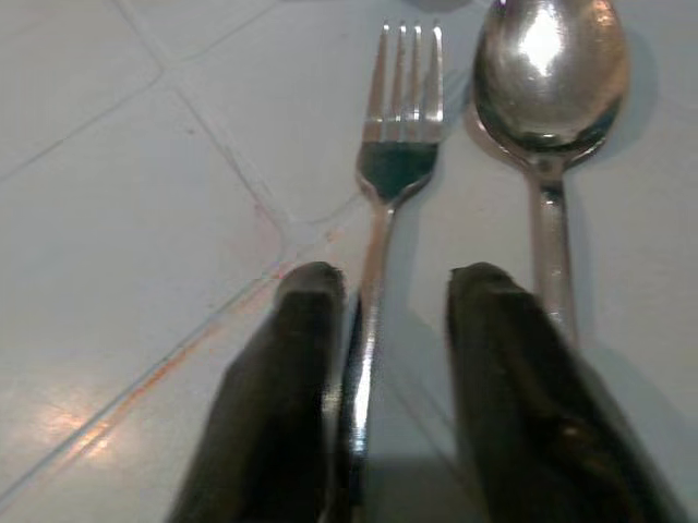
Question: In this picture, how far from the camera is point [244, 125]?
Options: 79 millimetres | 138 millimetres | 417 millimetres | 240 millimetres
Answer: 138 millimetres

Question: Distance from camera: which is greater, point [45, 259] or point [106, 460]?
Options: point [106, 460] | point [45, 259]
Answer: point [45, 259]

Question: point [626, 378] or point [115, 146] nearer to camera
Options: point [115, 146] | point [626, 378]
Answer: point [626, 378]

